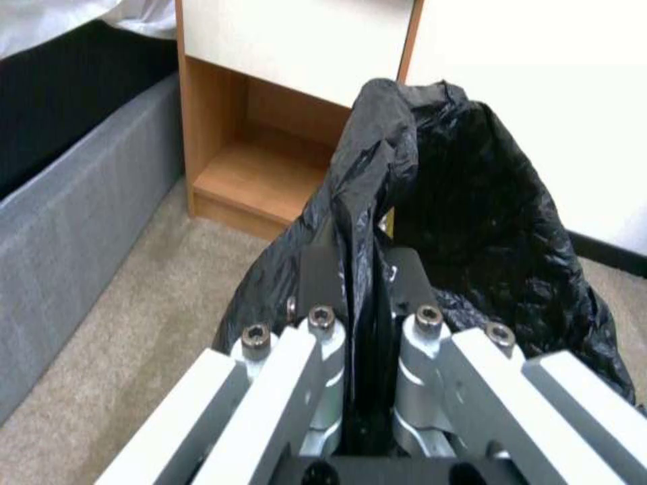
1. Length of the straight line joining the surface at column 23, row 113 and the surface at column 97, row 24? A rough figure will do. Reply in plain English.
It comes to 16 cm.
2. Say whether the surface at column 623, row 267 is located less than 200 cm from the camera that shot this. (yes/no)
yes
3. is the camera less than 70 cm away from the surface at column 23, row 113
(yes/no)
yes
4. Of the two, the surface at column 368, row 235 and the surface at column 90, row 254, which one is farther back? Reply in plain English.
The surface at column 90, row 254 is further away.
